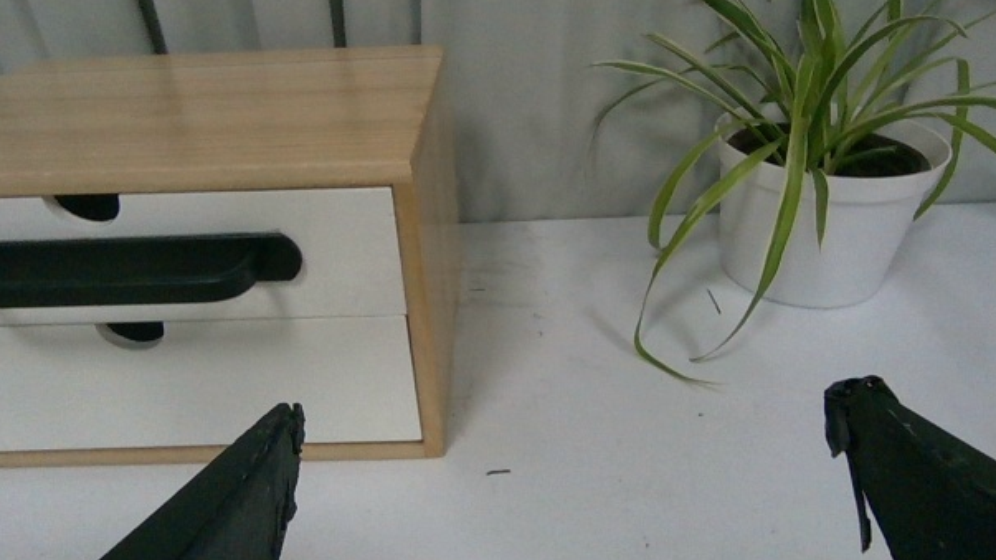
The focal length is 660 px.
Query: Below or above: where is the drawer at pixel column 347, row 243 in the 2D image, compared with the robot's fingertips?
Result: above
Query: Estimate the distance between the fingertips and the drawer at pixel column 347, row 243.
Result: 258 mm
